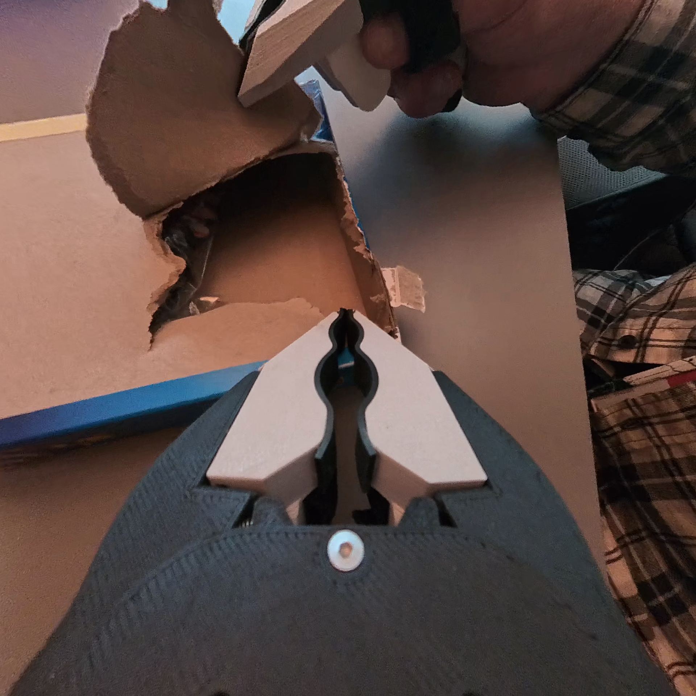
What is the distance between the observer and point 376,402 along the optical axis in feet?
0.276

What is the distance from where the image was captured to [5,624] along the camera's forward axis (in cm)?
12.8

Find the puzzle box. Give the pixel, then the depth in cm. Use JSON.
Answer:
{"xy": [75, 263], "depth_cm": 17.1}

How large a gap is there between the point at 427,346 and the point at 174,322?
0.464 feet

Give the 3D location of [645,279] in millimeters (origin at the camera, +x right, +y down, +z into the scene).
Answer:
(327, -75, 322)

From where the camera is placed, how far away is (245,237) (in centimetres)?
18.9

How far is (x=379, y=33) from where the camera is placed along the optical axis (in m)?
0.126

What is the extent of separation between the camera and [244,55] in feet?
0.419

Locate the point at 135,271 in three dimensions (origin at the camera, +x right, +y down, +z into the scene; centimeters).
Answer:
(-12.2, -4.4, 16.9)

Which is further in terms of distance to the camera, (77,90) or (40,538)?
(77,90)

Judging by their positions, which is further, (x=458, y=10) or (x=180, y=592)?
(x=458, y=10)

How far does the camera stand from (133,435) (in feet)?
0.496

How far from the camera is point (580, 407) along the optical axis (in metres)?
0.160

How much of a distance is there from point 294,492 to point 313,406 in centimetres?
2.2

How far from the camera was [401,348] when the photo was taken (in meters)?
0.107

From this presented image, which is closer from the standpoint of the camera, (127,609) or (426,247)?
(127,609)

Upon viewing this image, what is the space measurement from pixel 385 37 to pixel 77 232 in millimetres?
201

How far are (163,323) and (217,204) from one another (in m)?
0.086
